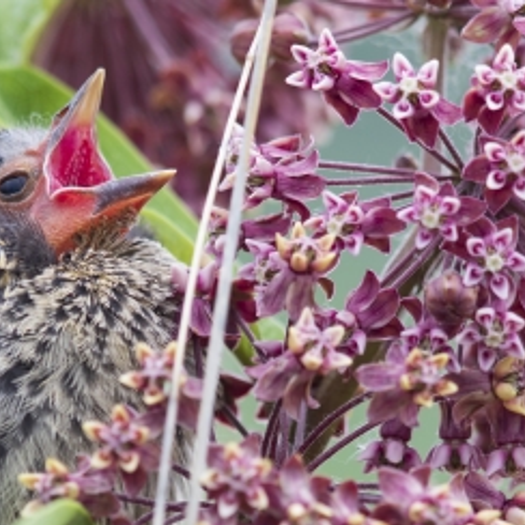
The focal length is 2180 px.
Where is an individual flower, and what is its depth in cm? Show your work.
Position in the image: (302, 362)
Edge pixels: (267, 399), (336, 325)
Apparent span = √((336 - 267)² + (399 - 325)²) = 101 px
Actual span ≈ 1.4 cm
Depth = focal length × actual span / apparent span = 2180 × 1.4 / 101 = 30.2 cm
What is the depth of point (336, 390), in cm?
33.3
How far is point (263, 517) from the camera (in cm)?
29.9
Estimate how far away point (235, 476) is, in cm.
29.9
